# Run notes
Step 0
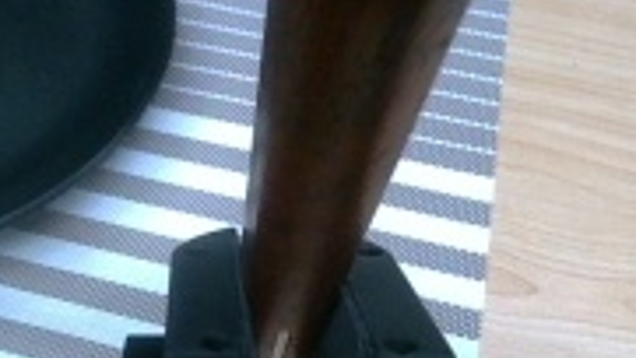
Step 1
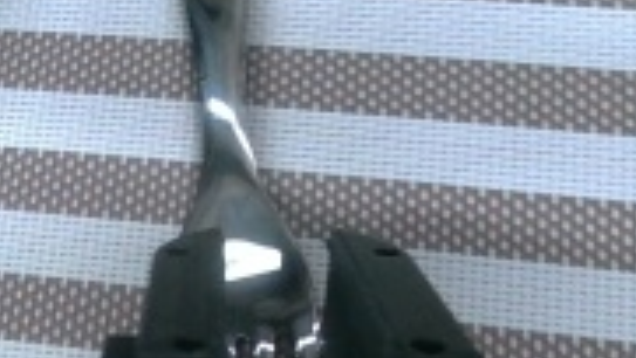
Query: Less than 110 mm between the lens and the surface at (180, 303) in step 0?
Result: Yes
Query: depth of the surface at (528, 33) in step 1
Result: 140 mm
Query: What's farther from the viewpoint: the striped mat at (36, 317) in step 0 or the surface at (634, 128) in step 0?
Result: The surface at (634, 128) in step 0
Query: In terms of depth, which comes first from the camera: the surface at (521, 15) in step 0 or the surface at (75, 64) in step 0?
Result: The surface at (75, 64) in step 0
